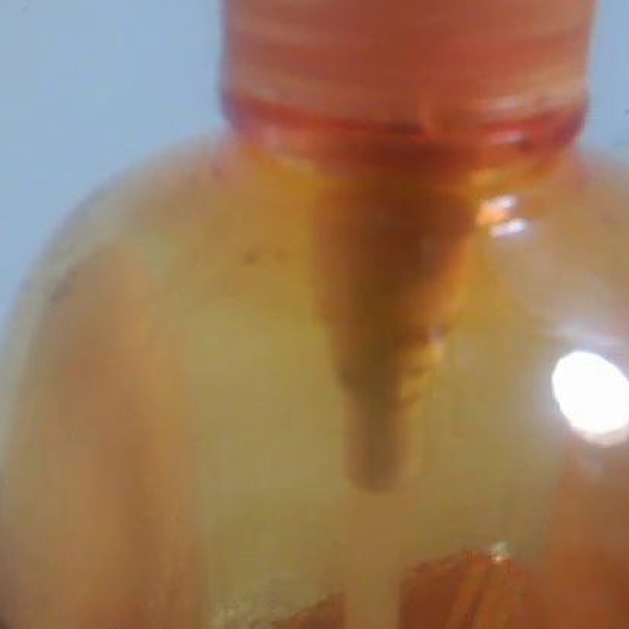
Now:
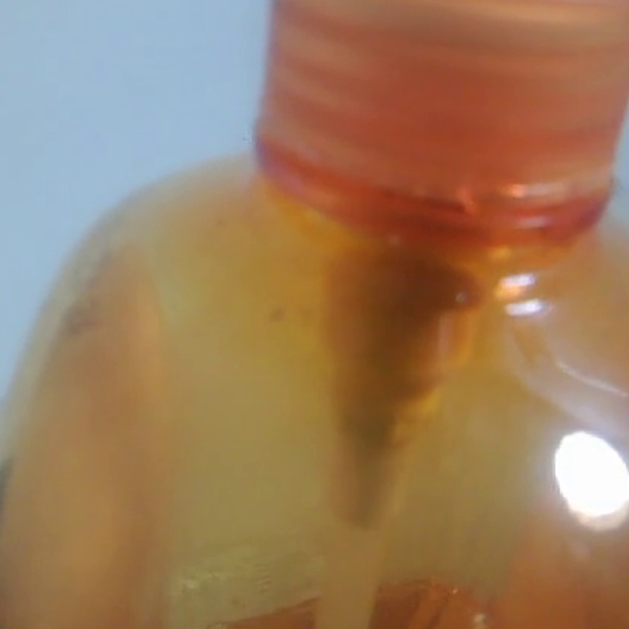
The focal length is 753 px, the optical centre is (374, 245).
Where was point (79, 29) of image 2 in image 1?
[4, 108]
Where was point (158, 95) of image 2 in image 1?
[95, 158]
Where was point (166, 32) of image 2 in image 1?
[90, 96]
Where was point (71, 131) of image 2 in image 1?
[15, 207]
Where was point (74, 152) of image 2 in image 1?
[23, 228]
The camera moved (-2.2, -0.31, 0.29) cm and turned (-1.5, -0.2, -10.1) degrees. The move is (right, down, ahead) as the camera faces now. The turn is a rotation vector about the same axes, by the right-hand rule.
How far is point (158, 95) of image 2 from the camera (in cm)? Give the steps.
In image 1: (95, 158)
Lens distortion: small
Without the rotation = (95, 158) rotated by (1.5, 0.2, 10.1) degrees = (118, 91)
Shift in x = 118 − 158 = -40 px
Pixels from centre = 118 − 374 = -256 px
Depth = (focal length × move right − pixels from centre × move ahead) ÷ shift = (753 × (-2.2) − (-256) × 0.29) ÷ (-40) = (-1656.6 − (-74.24)) ÷ (-40) = -1582.36 ÷ (-40) = 39.6 cm
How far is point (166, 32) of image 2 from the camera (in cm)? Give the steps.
In image 1: (90, 96)
Lens distortion: small
Without the rotation = (90, 96) rotated by (1.5, 0.2, 10.1) degrees = (124, 28)
Shift in x = 124 − 166 = -42 px
Pixels from centre = 124 − 374 = -250 px
Depth = (focal length × move right − pixels from centre × move ahead) ÷ shift = (753 × (-2.2) − (-250) × 0.29) ÷ (-42) = (-1656.6 − (-72.5)) ÷ (-42) = -1584.1 ÷ (-42) = 37.7 cm
